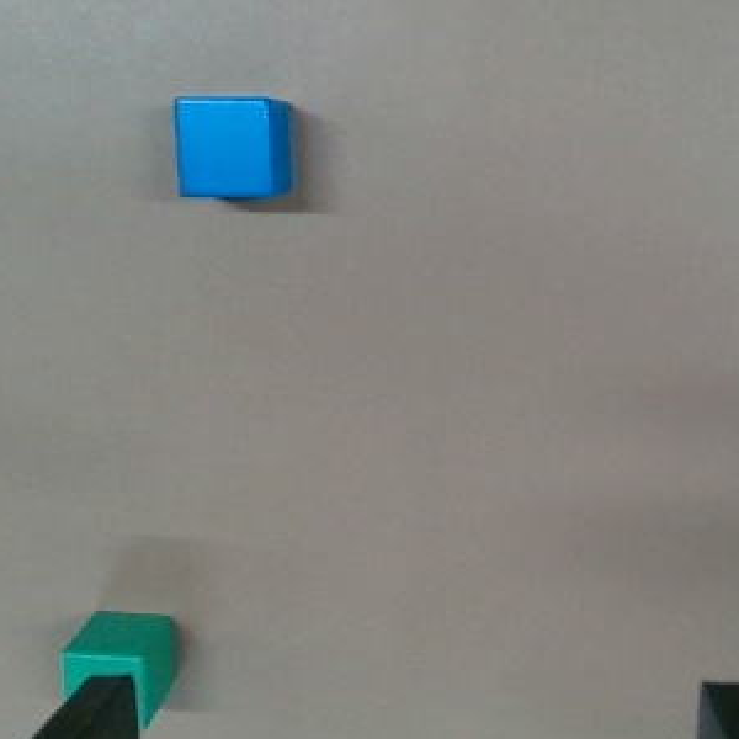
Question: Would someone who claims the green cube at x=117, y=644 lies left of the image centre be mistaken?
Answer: No

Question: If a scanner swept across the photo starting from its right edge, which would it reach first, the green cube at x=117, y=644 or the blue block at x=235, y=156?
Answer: The blue block

